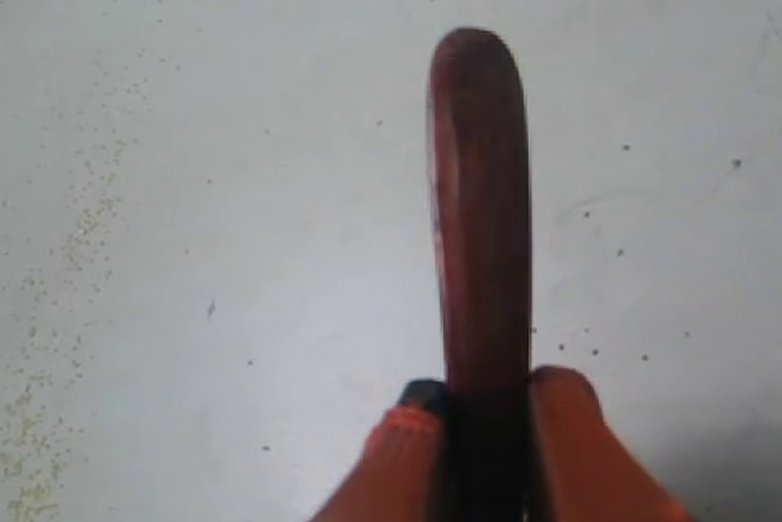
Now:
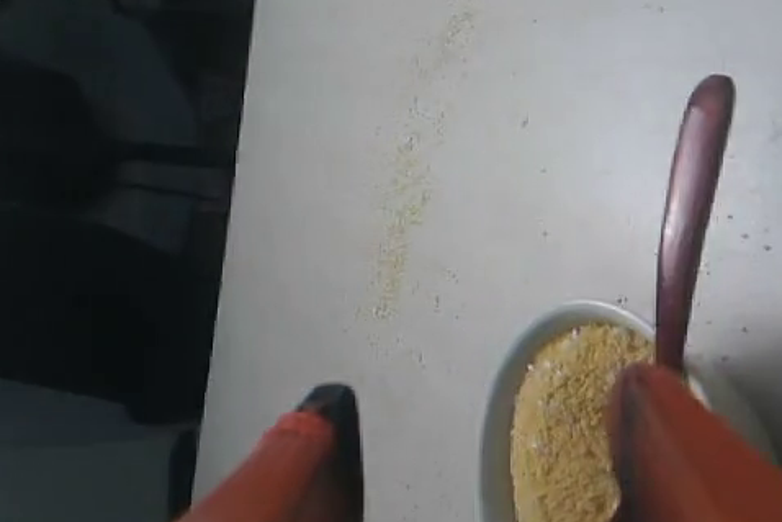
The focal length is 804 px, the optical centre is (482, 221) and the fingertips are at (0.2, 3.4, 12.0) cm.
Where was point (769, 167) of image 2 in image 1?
[567, 254]
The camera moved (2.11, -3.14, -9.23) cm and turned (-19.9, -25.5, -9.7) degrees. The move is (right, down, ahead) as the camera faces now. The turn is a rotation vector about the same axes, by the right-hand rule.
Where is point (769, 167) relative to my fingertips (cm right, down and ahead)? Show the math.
Same point in image 1: (567, 254)
Lens distortion: small
Without the rotation = (567, 254) rotated by (19.9, 25.5, 9.7) degrees = (1011, -3)
Shift in x = 1011 - 769 = 242 px
Pixels from centre = 1011 - 482 = 529 px
Depth = (focal length · move right - pixels from centre · move ahead) / shift = (804 · 2.11 - 529 · (-9.23)) / 242 = (1696.44 - (-4882.67)) / 242 = 6579.11 / 242 = 27.2 cm
Right of the camera = (x - centre x) · depth / focal length = (769 - 482) · 27.2 / 804 = 9.7 cm
Down from the camera = (y - centre y) · depth / focal length = (167 - 221) · 27.2 / 804 = -1.8 cm
Offset = (right, down, depth) - fingertips = (9.7, -1.8, 27.2) - (0.2, 3.4, 12.0) = (9.5, -5.2, 15.2) cm
Between the fingers? no
